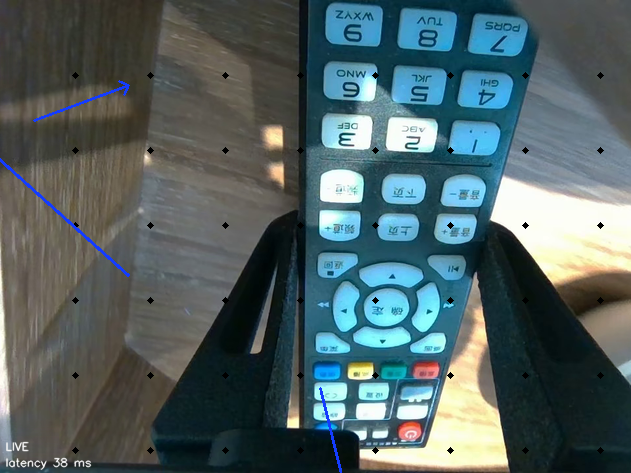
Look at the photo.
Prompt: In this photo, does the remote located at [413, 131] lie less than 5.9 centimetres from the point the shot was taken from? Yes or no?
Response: no

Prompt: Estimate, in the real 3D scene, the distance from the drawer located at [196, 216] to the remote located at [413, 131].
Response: 7.0 centimetres

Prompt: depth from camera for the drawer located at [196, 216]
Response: 13.4 centimetres

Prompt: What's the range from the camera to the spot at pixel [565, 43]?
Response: 11.2 centimetres

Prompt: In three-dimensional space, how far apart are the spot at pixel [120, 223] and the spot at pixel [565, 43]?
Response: 13.0 centimetres

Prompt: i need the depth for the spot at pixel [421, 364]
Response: 13.9 centimetres

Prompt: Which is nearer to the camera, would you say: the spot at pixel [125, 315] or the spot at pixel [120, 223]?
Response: the spot at pixel [120, 223]

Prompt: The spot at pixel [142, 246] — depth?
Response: 13.9 centimetres

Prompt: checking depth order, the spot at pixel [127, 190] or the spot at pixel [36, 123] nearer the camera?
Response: the spot at pixel [36, 123]

